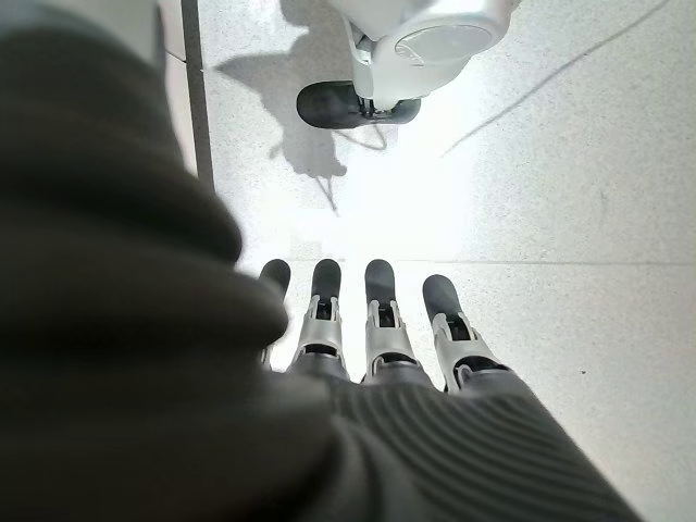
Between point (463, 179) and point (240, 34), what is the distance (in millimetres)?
397

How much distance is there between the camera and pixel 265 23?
481 mm

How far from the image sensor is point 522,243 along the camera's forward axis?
1.566 ft

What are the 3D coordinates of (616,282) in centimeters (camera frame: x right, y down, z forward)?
(42.9, 2.6, 46.8)

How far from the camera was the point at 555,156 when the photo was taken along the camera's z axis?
440 millimetres

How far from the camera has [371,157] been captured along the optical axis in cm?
48.8

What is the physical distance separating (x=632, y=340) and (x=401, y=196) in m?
0.414

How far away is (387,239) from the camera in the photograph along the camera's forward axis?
0.516 metres

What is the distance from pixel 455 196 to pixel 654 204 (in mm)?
260

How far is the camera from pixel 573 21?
0.399 metres

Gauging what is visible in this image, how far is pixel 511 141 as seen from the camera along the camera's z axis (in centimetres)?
44.5

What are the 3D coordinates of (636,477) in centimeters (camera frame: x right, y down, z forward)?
(55.4, 37.5, 54.8)

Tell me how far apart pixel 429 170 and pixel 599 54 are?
0.245 m

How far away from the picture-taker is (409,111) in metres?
0.443

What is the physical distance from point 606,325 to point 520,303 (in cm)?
12.8

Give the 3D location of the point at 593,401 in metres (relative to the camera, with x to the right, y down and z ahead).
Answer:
(0.443, 0.224, 0.523)

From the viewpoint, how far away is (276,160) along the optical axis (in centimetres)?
51.4

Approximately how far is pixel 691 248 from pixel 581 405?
11.15 inches
